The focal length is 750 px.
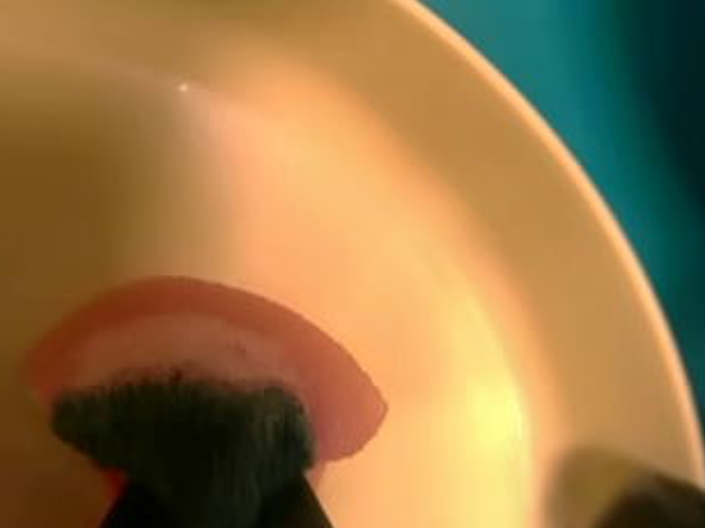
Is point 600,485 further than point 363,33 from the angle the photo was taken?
Yes

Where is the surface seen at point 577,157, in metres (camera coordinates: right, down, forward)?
(0.030, -0.015, 0.110)

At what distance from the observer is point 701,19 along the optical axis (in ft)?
0.38

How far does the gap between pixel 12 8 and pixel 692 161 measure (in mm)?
97

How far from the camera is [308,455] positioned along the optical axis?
0.09 m

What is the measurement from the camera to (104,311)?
0.284 feet

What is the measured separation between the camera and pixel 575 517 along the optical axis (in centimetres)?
11.5

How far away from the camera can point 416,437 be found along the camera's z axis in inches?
4.22

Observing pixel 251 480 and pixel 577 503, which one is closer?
pixel 251 480

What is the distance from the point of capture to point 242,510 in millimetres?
75

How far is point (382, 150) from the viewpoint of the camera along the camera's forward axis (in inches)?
3.79

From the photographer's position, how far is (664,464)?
0.368 ft

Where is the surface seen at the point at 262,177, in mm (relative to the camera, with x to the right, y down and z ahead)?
(-11, -11, 92)

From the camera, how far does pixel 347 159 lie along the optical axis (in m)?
0.10

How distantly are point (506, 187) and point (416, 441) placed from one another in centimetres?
3.7

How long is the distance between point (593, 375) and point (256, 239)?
0.05 meters

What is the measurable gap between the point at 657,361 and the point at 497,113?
41 mm

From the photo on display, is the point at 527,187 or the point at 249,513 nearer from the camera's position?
the point at 249,513

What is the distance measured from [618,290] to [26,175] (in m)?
0.08

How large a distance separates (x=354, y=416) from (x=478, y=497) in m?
0.02

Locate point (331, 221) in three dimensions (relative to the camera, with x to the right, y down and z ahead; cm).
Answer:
(-0.3, -0.6, 9.6)
